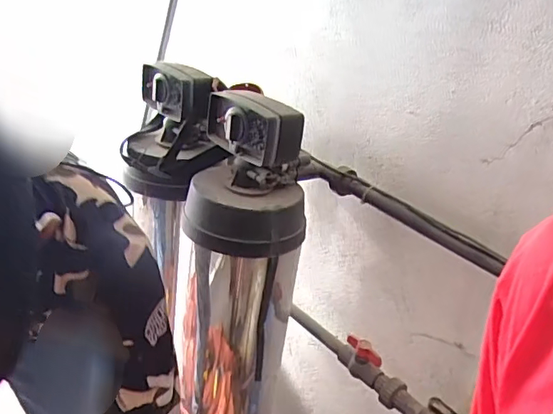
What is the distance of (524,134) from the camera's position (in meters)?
0.89

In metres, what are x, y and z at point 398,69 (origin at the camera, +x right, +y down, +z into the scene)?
(0.259, -0.293, 1.090)

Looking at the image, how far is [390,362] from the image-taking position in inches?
48.66

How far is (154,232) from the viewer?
1363mm

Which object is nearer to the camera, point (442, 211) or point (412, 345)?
point (442, 211)

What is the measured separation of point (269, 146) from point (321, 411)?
95.4cm

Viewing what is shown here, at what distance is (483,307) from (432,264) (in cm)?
13.6

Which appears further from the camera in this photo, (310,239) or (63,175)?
(310,239)

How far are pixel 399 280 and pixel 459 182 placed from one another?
0.30 m

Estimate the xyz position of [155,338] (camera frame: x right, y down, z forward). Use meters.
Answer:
(-0.155, 0.169, 0.657)

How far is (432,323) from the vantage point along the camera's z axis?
3.714ft

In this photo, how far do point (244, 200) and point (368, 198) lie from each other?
263mm

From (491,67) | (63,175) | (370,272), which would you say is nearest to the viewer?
(63,175)

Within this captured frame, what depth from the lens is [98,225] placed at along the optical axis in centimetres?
57.4

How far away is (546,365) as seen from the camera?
0.22 m

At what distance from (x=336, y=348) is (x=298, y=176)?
1.409 feet

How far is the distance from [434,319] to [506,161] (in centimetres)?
39.8

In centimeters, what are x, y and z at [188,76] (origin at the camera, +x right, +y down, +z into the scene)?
(-19.2, -28.6, 111.4)

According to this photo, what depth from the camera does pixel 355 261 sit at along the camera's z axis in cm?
130.5

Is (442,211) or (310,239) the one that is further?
(310,239)

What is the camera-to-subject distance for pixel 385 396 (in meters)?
1.12

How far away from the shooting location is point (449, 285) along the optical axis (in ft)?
3.61

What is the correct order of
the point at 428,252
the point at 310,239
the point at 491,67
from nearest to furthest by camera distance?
the point at 491,67 → the point at 428,252 → the point at 310,239
